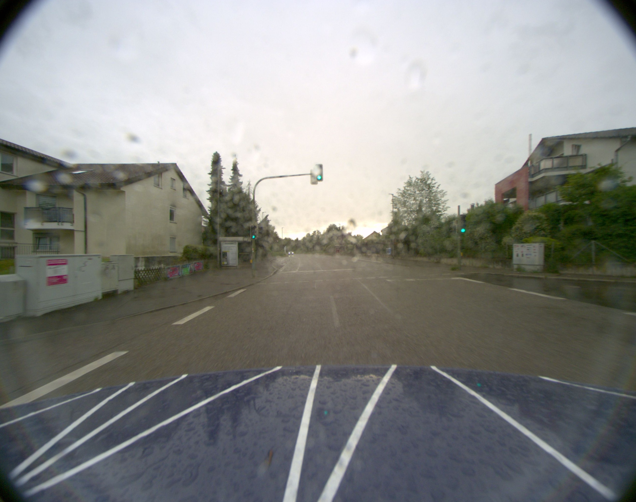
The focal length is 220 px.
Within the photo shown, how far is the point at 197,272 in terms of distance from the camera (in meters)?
15.2

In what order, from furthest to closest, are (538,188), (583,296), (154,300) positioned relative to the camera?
(538,188) > (583,296) > (154,300)

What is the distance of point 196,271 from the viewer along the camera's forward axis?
595 inches

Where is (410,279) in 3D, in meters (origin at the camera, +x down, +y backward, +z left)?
(1.28, -10.90, -4.46)

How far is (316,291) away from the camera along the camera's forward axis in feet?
29.8

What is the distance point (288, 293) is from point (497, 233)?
14.6 m

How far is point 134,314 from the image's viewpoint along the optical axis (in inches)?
258

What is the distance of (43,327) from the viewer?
5.49 metres

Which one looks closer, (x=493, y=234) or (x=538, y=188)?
(x=493, y=234)

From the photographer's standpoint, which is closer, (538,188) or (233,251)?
(233,251)

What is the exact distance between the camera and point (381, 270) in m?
15.0

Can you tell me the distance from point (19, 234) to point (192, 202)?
38.6 ft

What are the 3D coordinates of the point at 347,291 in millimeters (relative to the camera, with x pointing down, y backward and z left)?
(1463, -8574, -1064)

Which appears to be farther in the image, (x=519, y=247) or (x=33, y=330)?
(x=519, y=247)

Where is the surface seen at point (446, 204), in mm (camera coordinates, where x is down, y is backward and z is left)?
(-5769, -26346, -14966)

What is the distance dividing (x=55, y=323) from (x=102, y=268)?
94.0 inches

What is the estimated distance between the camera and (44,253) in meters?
15.8

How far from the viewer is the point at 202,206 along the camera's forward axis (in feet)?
82.2

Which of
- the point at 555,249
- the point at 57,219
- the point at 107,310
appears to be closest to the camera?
the point at 107,310

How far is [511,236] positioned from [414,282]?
8.02m

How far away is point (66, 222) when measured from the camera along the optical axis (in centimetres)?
1441

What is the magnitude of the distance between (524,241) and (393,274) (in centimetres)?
726

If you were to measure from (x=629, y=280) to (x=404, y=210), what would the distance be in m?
23.0
